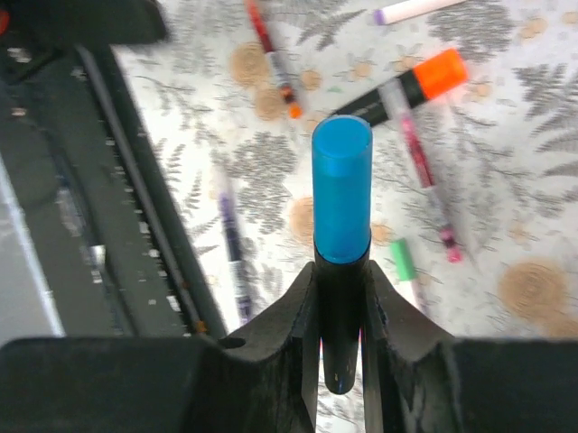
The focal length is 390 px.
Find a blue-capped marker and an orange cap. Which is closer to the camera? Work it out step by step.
Blue-capped marker: at (343, 131), depth: about 9.5 cm
Orange cap: at (442, 72), depth: about 28.6 cm
Depths: 9.5 < 28.6
Closer to the camera: blue-capped marker
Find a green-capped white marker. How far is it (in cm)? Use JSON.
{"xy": [410, 281], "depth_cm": 29.0}
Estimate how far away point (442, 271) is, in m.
0.29
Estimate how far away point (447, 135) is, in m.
0.30
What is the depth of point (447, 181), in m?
0.30
